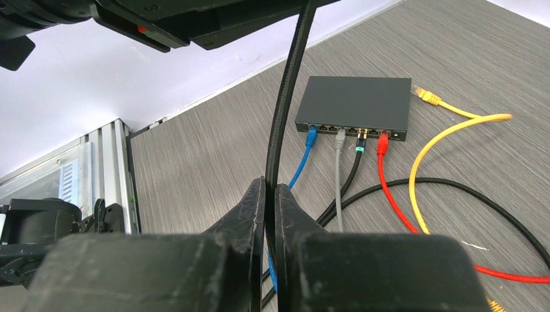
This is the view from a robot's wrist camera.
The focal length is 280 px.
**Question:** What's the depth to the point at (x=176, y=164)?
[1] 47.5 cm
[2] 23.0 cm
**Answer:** 1

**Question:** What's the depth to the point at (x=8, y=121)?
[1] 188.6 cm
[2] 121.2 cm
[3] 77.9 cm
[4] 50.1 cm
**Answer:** 4

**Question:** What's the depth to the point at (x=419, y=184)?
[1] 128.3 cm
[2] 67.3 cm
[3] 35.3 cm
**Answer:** 3

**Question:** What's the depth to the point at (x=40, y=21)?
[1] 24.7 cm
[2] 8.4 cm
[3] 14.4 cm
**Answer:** 3

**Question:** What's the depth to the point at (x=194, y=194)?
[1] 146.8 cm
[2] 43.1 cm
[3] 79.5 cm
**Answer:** 2

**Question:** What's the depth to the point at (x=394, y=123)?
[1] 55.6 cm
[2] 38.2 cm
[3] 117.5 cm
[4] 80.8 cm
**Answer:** 2

